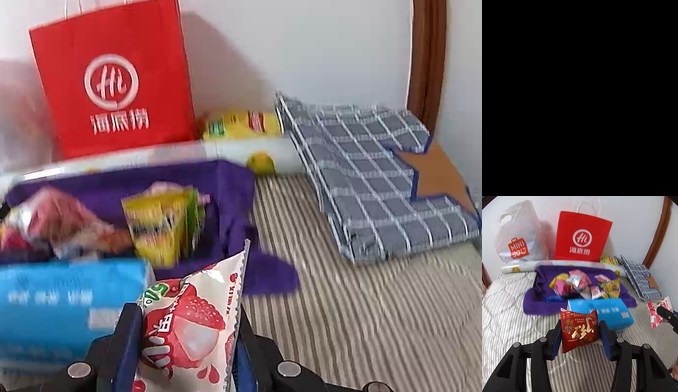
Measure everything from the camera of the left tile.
is the camera less than 90 cm away from pixel <78, 98>
(A) Yes
(B) No
(A)
Please report the distance between the lens and the lychee snack packet located at <187, 336>.
(A) 6 cm
(B) 16 cm
(C) 9 cm
(C)
For my depth test, please say which of the yellow packet located at <163, 227> and pixel <13, 186> is the farther object.
(A) pixel <13, 186>
(B) the yellow packet located at <163, 227>
(A)
